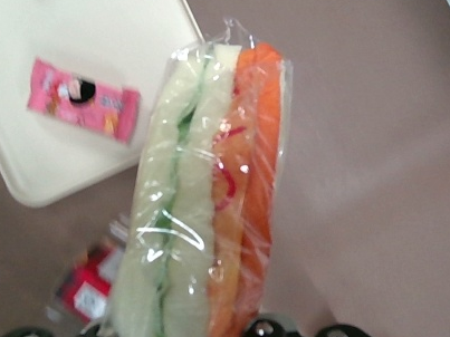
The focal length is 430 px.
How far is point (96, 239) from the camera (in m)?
0.487
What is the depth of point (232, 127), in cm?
13.6
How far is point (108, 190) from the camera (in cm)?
48.6
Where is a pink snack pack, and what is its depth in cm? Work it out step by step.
Location: (82, 102)
Edges: (30, 84), (136, 118)
Span in pixels = √((136 − 30)² + (118 − 84)²) = 111 px
Actual span ≈ 11.5 cm
Distance from the camera = focal length × actual span ÷ span in pixels = 430 × 11.5 ÷ 111 = 44.5 cm
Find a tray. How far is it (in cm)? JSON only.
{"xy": [96, 5], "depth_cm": 47.7}
